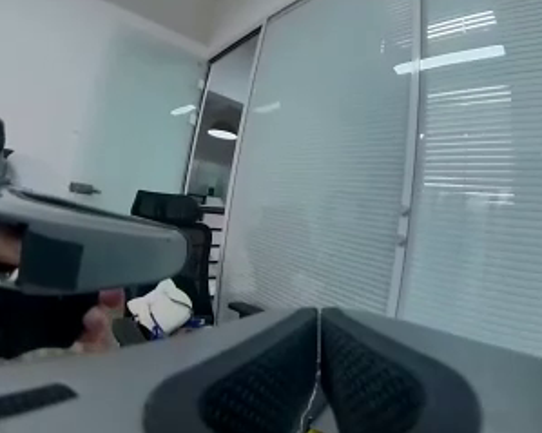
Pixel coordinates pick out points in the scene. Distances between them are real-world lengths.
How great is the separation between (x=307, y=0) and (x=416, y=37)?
833 mm

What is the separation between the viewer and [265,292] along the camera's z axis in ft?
4.38

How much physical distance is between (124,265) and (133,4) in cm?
276.5

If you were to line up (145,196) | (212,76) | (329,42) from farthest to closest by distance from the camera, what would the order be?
(212,76) → (145,196) → (329,42)

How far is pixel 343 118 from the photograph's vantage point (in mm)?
1018

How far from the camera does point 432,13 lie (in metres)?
0.70

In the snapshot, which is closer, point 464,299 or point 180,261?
point 180,261

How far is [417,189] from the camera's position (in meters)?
0.77

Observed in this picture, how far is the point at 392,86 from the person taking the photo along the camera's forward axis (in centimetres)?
84.2

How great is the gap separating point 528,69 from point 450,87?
245 mm

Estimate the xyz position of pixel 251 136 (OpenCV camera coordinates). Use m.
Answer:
(-0.122, -0.455, 1.533)

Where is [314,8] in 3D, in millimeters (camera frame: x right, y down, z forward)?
(206, -1122, 1204)

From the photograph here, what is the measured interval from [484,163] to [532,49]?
0.38 metres

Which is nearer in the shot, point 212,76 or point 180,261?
point 180,261

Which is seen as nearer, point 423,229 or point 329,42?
point 423,229

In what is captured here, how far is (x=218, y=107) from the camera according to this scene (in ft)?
7.27

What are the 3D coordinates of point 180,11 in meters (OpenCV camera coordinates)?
(-0.911, -1.847, 2.089)

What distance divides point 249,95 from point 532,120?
58.24 inches

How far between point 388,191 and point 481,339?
53.3 centimetres

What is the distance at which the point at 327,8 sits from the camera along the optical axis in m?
1.13

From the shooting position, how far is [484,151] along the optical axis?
0.61 metres

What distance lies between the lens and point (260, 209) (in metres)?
1.41

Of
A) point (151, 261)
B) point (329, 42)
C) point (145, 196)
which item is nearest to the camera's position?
point (151, 261)
